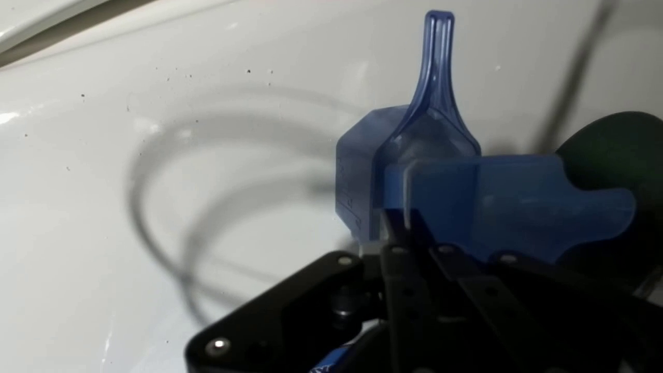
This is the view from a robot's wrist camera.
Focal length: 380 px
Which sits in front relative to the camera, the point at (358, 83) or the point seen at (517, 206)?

The point seen at (517, 206).

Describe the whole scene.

Translucent blue plastic pieces with handles, which look like scoops, are seen against a shiny white surface with small dark specks. A black mechanical gripper reaches in from the bottom, and a dark green rounded object is partly visible at the right. Soft curved shadows fall across the white surface on the left.

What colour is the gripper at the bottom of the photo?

The gripper is black.

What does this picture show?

A black robotic gripper is close to some translucent blue plastic scoop-like items on a glossy white surface.

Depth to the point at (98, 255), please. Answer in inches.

I'd say 8.3 inches.

